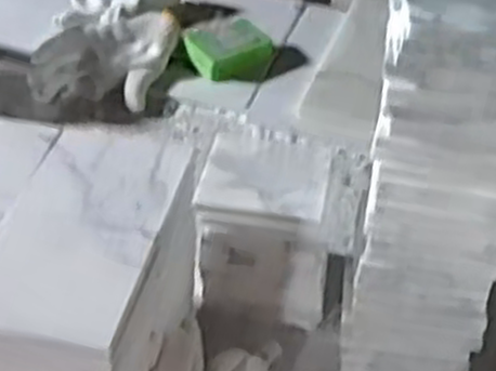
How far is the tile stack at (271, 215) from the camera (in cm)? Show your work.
Edge pixels: (262, 130), (262, 317)
Actual span ≈ 15.8 cm
Span in pixels = 317 - 130 = 187 px
Focal length ≈ 870 px
Depth = focal length × actual span / span in pixels = 870 × 15.8 / 187 = 73.5 cm
